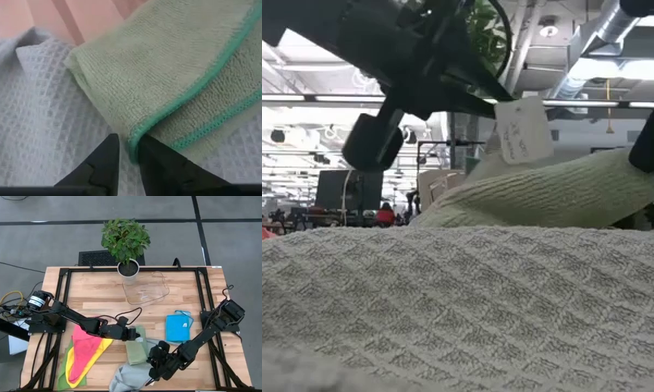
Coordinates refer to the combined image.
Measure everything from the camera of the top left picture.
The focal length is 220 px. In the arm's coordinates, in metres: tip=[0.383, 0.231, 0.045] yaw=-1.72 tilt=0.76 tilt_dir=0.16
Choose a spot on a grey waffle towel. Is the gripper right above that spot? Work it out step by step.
Grey waffle towel: pixel (20, 116)
Going straight down, the gripper lands at: (129, 141)
Gap right in the picture: about -0.114 m
Gap up in the picture: about 0.038 m
Picture right, in the arm's axes = (cos(yaw), sin(yaw)) = (cos(-1.72), sin(-1.72)) = (-0.149, -0.989)
Picture up, in the arm's axes = (-sin(yaw), cos(yaw)) = (0.989, -0.149)
Move = gap right * picture right + gap up * picture up = -0.114 * (-0.149, -0.989) + 0.038 * (0.989, -0.149) = (0.055, 0.107) m
New position = tip + move = (0.383, 0.231) + (0.055, 0.107) = (0.438, 0.338) m
Length of the move = sqrt(0.055^2 + 0.107^2) = 0.120 m
Lined up (within 0.02 m)? 0.120 >= 0.02, so no
